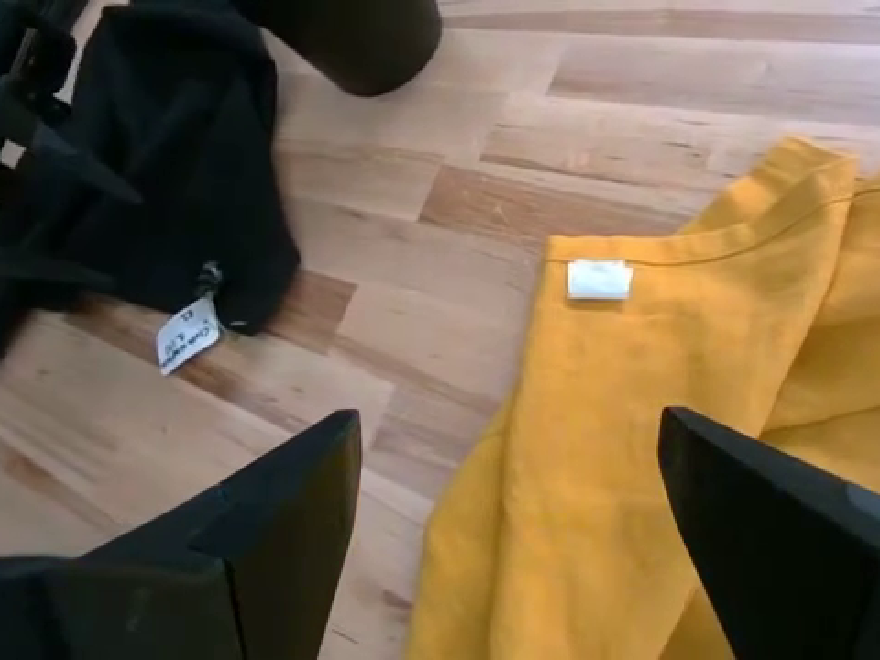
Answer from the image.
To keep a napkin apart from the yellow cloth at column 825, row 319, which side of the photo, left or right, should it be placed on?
Left.

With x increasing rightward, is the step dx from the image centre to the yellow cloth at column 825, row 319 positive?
Yes.

